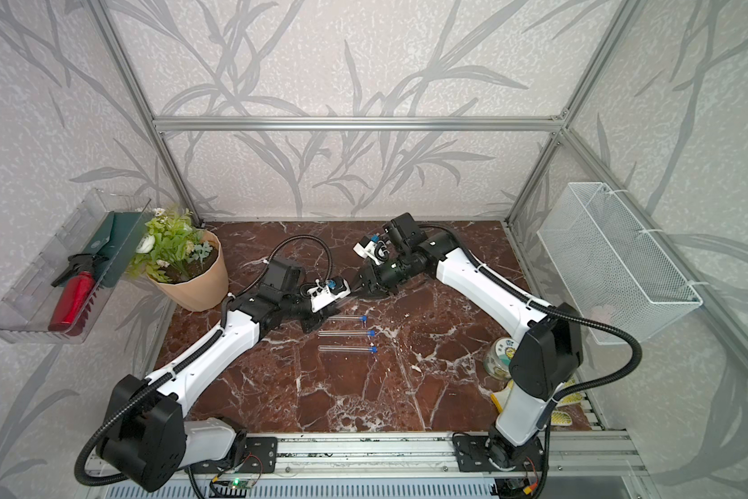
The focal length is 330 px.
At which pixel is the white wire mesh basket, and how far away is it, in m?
(633, 291), 0.618 m
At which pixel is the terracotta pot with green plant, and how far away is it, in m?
(182, 259), 0.879 m
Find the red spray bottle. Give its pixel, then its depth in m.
(73, 305), 0.587 m
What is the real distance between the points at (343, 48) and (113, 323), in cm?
90.5
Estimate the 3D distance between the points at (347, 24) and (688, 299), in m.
0.90
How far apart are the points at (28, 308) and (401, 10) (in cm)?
98.9
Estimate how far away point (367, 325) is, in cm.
96.2
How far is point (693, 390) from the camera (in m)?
0.64
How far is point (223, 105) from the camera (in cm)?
93.8
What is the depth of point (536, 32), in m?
0.81
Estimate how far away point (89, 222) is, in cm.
75.2
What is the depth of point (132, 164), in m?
0.91
